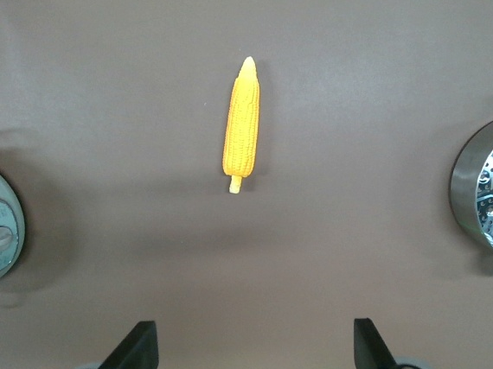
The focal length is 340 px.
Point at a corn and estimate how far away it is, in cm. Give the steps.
Pixel: (240, 137)
Edges: (234, 193), (250, 57)
Size in pixels = sqrt((250 - 234)^2 + (193 - 57)^2) = 137 px
Actual size: about 20.8 cm
Depth = focal length * actual size / size in pixels = 340 * 20.8 / 137 = 51.6 cm
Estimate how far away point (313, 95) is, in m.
0.534
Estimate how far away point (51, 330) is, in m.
0.633
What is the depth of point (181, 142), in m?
0.554
